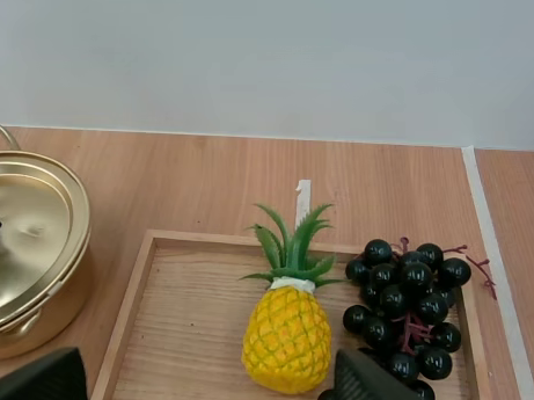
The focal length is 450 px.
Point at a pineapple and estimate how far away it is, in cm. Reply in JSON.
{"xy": [286, 351], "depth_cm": 26.7}
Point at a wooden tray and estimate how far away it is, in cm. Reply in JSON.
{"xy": [173, 382], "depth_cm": 31.5}
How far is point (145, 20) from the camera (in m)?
0.38
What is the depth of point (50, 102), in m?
0.47
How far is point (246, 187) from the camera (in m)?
0.43
